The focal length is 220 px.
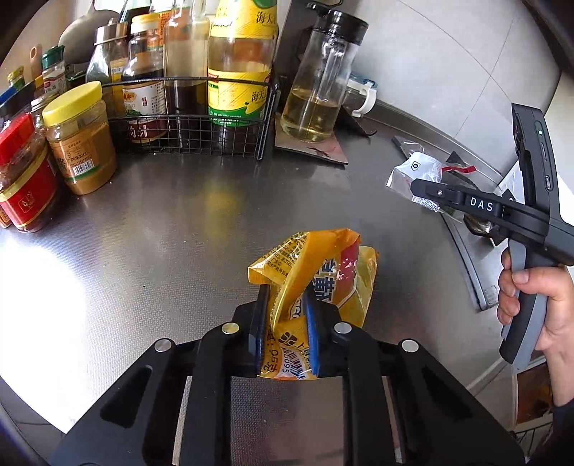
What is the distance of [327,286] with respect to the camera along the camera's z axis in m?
0.110

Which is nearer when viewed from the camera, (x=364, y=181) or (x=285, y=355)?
(x=285, y=355)

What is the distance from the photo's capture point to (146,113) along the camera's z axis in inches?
7.08

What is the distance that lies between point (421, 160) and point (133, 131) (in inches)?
12.50

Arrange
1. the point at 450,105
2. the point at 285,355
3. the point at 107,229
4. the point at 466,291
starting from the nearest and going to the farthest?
the point at 285,355, the point at 107,229, the point at 466,291, the point at 450,105

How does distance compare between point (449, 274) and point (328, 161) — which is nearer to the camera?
point (449, 274)

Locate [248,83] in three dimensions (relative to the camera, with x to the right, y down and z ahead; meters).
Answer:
(-0.036, -0.137, 0.171)

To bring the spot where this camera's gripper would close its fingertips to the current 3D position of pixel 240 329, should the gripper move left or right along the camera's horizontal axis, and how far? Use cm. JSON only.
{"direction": "left", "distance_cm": 1.8}

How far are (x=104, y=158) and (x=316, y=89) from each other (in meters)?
0.261

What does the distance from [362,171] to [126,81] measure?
31.9 centimetres

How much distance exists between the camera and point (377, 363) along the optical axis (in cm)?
5.5

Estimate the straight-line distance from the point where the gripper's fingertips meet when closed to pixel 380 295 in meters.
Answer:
0.100

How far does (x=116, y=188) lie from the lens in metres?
0.179

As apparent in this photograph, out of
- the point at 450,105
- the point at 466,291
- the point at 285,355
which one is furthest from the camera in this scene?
the point at 450,105

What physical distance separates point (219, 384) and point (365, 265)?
0.114 m

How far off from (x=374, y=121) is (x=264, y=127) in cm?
38.0

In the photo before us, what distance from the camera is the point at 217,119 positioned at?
20.5 centimetres

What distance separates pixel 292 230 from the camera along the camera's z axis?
0.200 metres

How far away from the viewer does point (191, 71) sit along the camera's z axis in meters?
0.171

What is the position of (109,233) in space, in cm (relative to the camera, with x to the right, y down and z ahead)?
(-15.8, 0.3, 14.9)

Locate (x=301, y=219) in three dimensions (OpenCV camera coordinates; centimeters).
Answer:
(1.3, -1.1, 21.1)

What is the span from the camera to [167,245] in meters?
0.160

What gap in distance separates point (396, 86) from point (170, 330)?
24.38 inches

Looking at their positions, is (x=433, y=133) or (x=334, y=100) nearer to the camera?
(x=334, y=100)

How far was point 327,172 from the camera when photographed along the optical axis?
0.270 meters

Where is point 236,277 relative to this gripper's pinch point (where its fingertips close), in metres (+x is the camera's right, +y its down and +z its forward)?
(-0.038, 0.000, 0.030)

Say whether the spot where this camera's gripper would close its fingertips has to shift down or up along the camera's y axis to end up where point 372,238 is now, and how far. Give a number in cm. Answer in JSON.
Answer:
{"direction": "up", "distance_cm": 2.7}
